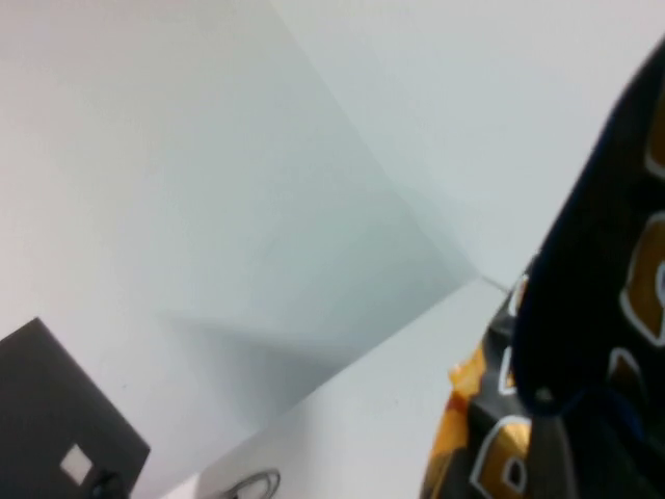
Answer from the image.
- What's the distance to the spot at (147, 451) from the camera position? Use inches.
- Approximately 45.2 inches.
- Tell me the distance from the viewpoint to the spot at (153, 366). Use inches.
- Roughly 46.8 inches from the viewpoint.
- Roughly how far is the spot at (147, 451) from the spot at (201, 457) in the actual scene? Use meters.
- My estimate is 0.137 meters.
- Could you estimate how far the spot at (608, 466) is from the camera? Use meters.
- Its depth is about 0.088 meters.
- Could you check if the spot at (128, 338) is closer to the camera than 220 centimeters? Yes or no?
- yes
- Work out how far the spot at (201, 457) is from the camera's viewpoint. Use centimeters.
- 125.3 centimeters.
